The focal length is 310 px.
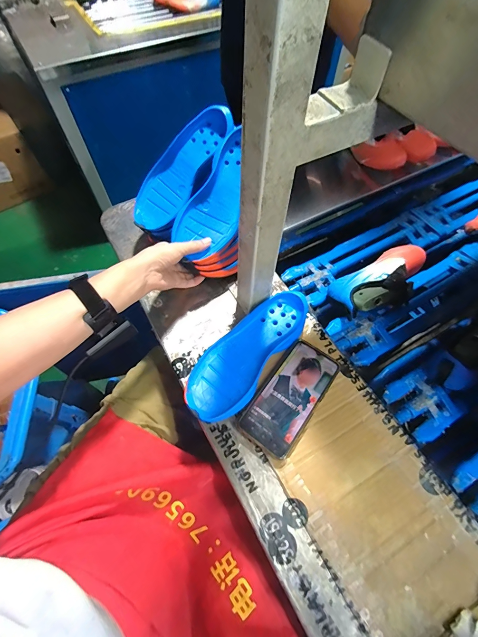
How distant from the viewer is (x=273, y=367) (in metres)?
0.457

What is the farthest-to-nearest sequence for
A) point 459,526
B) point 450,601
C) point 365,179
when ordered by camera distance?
1. point 365,179
2. point 459,526
3. point 450,601

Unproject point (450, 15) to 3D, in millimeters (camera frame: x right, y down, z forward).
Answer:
(149, -214, 215)

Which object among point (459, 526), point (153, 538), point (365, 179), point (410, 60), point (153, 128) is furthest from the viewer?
point (153, 128)

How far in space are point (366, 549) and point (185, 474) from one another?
245 mm

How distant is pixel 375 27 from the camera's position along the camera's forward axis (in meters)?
0.252

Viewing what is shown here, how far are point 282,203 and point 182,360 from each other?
0.897ft

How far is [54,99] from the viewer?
3.242 ft

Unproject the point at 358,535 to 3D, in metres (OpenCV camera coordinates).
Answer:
(0.142, 0.258, 0.362)

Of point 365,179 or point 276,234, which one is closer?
point 276,234

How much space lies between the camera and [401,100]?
26.5 cm

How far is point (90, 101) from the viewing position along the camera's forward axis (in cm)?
105.3

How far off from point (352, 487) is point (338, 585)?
3.99 inches

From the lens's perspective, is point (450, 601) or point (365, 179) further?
point (365, 179)

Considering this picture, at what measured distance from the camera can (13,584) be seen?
0.200 meters

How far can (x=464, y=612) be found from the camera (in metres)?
0.320

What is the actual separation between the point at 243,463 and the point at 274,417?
0.073 m

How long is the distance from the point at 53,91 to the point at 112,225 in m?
0.723

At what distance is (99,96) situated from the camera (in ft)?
3.451

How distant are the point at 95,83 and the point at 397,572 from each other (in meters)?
1.421

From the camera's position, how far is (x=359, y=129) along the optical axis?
297mm

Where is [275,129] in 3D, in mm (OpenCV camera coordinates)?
(30, -154, 249)

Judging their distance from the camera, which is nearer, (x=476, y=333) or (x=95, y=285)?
(x=95, y=285)
